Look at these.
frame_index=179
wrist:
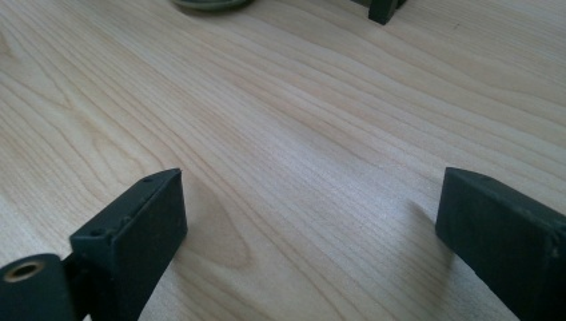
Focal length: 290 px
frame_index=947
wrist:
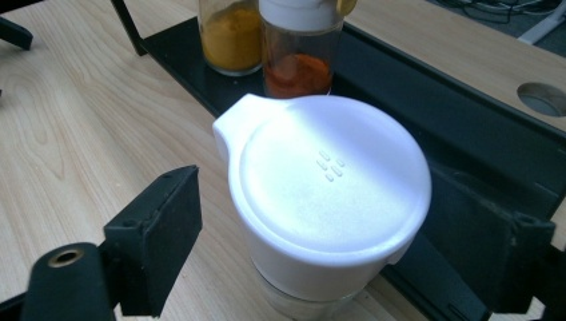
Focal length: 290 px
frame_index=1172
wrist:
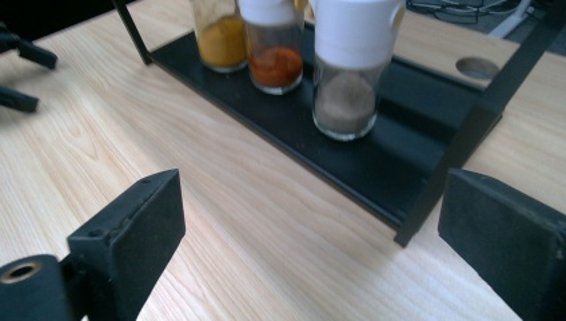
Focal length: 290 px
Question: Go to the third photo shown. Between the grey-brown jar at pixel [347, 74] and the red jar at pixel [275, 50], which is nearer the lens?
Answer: the grey-brown jar

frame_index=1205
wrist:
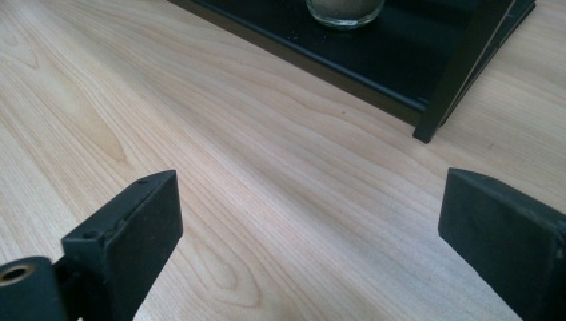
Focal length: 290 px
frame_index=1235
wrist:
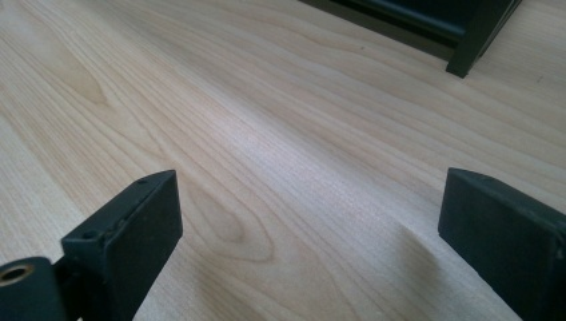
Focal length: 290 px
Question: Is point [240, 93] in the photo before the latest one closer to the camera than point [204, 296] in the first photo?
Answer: no

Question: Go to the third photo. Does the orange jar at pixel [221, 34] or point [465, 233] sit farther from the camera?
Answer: the orange jar at pixel [221, 34]

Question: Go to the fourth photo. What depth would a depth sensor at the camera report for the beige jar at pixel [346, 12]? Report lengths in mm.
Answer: about 205 mm

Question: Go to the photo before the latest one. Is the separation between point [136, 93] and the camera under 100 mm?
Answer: no

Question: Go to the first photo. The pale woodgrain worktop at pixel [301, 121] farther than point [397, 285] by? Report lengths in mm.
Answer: about 30 mm

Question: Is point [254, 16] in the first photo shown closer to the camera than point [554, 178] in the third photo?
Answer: yes

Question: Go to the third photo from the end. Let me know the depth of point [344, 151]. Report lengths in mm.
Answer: about 267 mm

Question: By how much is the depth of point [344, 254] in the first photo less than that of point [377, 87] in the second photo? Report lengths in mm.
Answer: 183 mm

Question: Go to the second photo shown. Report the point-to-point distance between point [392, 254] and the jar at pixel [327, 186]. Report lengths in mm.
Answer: about 24 mm

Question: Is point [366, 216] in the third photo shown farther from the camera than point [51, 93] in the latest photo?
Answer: yes

